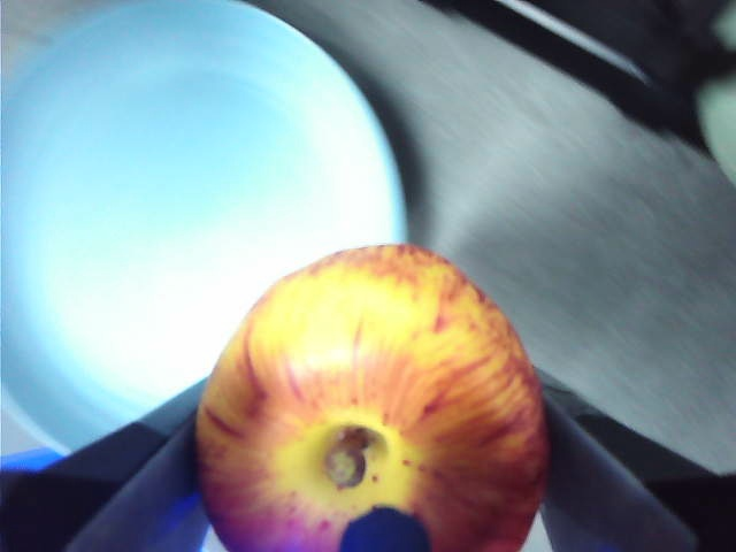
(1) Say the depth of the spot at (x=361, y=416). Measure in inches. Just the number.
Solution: 3.2
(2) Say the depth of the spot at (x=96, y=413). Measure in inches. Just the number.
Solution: 9.4
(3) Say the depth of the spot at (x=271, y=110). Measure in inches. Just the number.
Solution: 9.2
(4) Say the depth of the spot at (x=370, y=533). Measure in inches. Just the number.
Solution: 2.7
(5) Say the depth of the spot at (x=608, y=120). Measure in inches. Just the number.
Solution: 8.6
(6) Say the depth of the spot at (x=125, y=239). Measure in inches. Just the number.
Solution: 9.7
